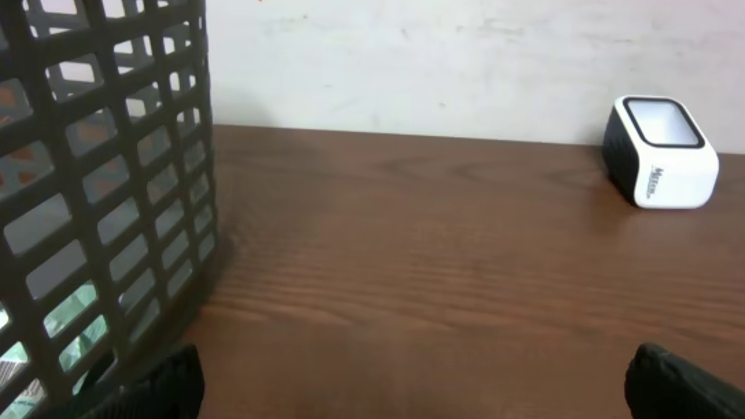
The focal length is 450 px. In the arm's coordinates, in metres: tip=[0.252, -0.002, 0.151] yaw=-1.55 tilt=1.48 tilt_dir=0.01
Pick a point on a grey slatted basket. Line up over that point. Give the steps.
Grey slatted basket: at (95, 214)
Spot straight below the gripper: below the picture
Error right in the picture: about -0.138 m
Error up in the picture: about 0.101 m
Picture right, in the arm's axes = (cos(yaw), sin(yaw)) = (cos(-1.55), sin(-1.55)) = (0.021, -1.000)
Picture up, in the arm's axes = (-sin(yaw), cos(yaw)) = (1.000, 0.021)
Move = error right * picture right + error up * picture up = -0.138 * (0.021, -1.000) + 0.101 * (1.000, 0.021) = (0.098, 0.140) m
New position = tip + move = (0.252, -0.002) + (0.098, 0.140) = (0.350, 0.138) m
Length of the move = sqrt(0.098^2 + 0.140^2) = 0.171 m
Lined up before moving (within 0.02 m)? 0.171 >= 0.02, so no
